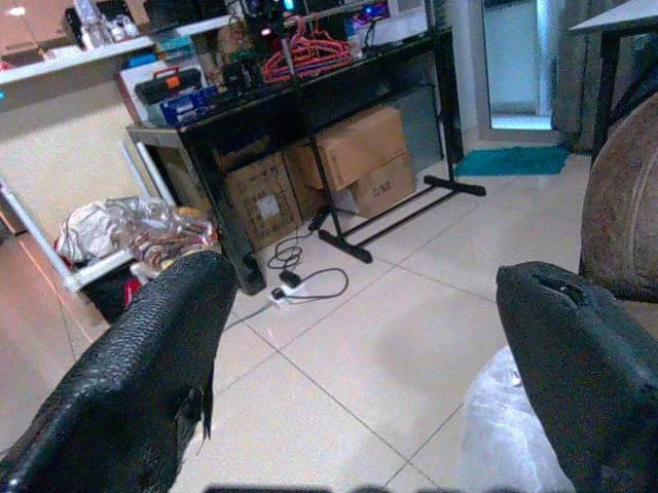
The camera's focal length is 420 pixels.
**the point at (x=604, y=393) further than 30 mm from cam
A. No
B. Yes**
B. Yes

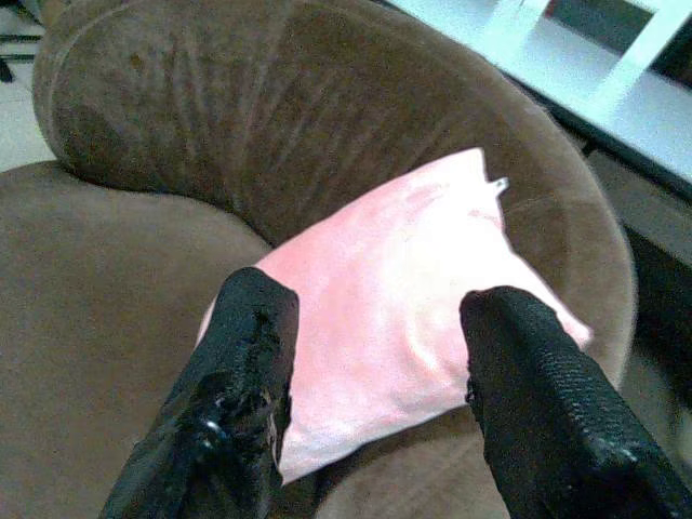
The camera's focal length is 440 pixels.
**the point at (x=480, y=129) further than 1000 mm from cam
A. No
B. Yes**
A. No

